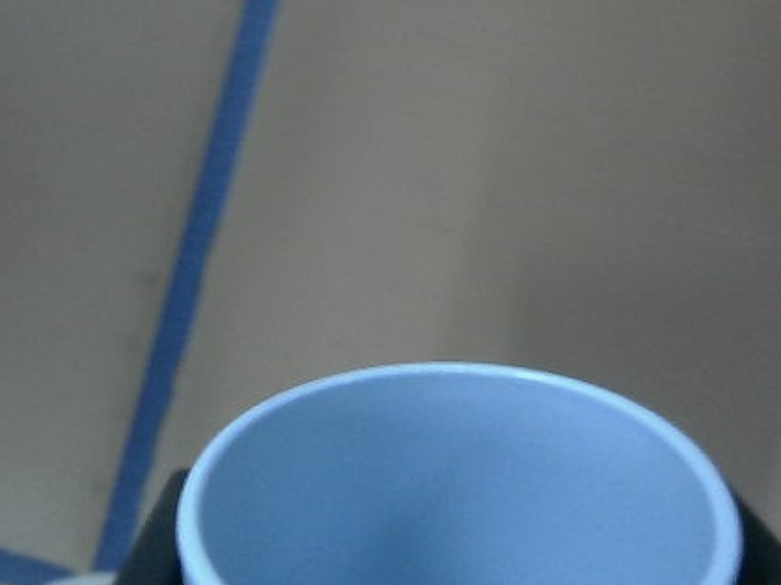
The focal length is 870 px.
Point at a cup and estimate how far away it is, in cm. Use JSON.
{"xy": [409, 496], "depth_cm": 15.2}
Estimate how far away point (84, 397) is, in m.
0.25
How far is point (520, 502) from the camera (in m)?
0.15
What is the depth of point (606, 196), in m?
0.25
